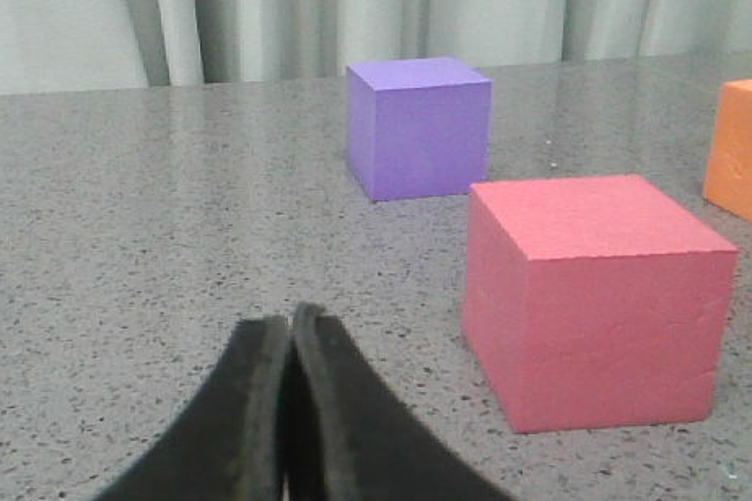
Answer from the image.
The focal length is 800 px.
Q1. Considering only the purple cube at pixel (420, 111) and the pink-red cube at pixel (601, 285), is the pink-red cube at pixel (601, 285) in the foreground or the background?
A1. the foreground

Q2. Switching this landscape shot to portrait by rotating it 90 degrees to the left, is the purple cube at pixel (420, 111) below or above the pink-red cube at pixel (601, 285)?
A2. below

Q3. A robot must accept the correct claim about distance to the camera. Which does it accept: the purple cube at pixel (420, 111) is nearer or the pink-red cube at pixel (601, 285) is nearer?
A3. the pink-red cube is nearer

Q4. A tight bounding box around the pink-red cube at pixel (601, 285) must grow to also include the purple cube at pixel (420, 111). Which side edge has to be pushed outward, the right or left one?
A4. left

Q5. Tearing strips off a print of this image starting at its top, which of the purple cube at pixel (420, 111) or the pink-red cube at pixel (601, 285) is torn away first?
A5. the purple cube

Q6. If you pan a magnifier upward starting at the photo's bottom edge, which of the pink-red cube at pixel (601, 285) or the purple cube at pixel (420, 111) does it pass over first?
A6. the pink-red cube

